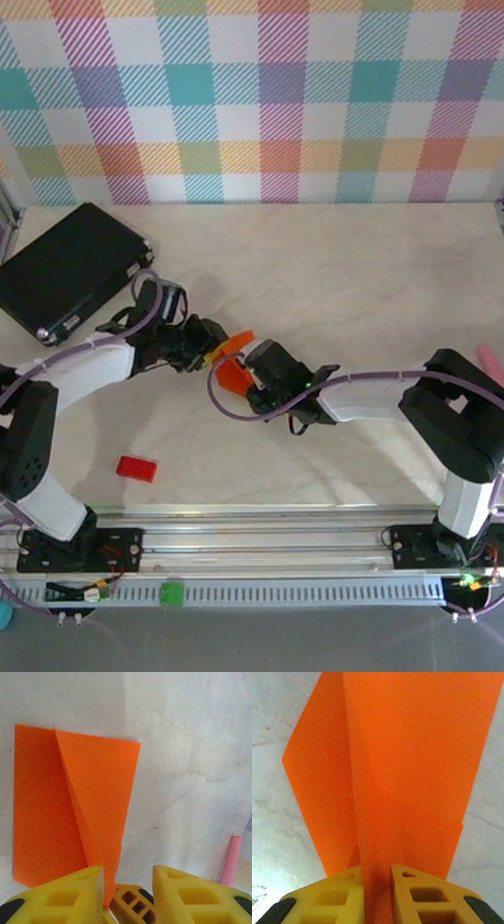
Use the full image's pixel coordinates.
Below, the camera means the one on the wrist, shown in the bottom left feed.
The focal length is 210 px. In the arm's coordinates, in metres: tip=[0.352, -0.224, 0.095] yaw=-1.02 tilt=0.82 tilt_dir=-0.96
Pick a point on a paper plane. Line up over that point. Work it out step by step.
Paper plane: pixel (92, 791)
Where the gripper would land: (46, 821)
Error right in the image ≈ 0.038 m
Error up in the image ≈ 0.011 m
Image right, in the arm's axes = (cos(yaw), sin(yaw)) = (cos(-1.02), sin(-1.02)) = (0.523, -0.852)
Image up, in the arm's axes = (-sin(yaw), cos(yaw)) = (0.852, 0.523)
Move = error right × image right + error up × image up = 0.038 × (0.523, -0.852) + 0.011 × (0.852, 0.523) = (0.029, -0.027) m
New position = tip + move = (0.352, -0.224) + (0.029, -0.027) = (0.381, -0.251) m
Distance to move = √(0.029² + (-0.027)²) = 0.040 m
Lined up to begin with (within 0.02 m)? 0.040 ≥ 0.02, so no
